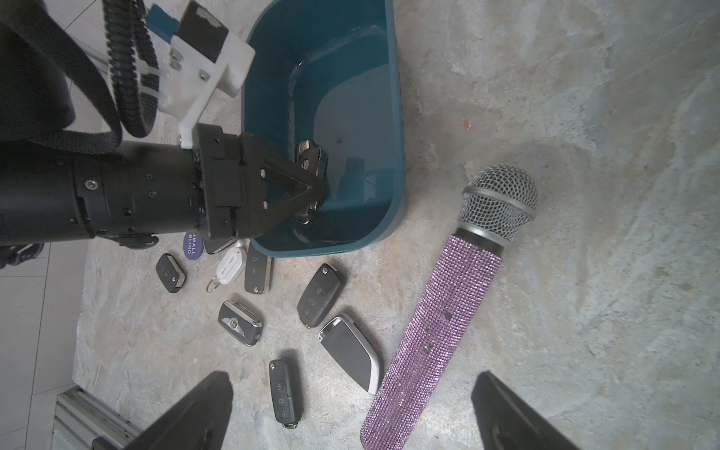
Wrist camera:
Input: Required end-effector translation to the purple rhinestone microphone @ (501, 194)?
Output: Right: 10.0 cm, up: 3.5 cm, forward: 10.1 cm.
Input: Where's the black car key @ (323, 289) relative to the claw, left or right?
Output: Left.
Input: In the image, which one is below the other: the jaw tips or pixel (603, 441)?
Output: Pixel (603, 441).
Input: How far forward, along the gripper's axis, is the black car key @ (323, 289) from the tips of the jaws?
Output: 15.2 cm.
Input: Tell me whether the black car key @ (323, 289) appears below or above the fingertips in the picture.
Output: Above.
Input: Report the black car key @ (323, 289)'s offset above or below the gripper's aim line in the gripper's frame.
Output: Down: 7.9 cm.
